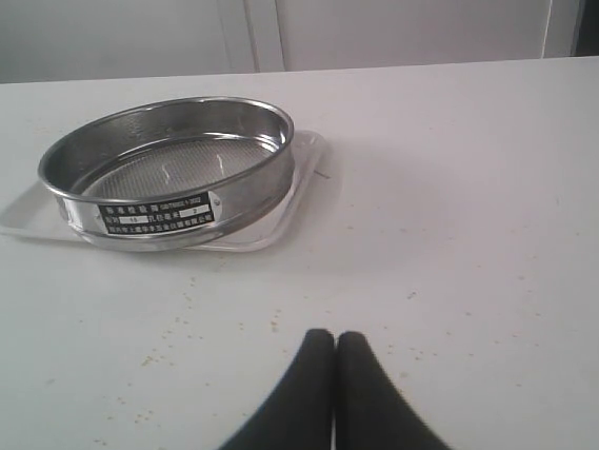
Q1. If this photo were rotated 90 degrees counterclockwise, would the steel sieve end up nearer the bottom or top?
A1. bottom

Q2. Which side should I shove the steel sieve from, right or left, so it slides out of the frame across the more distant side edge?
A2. left

